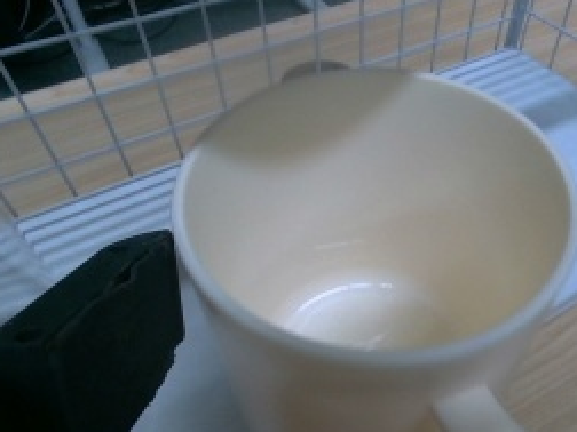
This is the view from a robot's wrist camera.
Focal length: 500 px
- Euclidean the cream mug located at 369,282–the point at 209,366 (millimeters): 63
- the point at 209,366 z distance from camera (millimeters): 175
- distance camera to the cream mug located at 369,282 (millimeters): 179
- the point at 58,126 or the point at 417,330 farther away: point at 58,126
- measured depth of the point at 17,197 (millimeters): 265
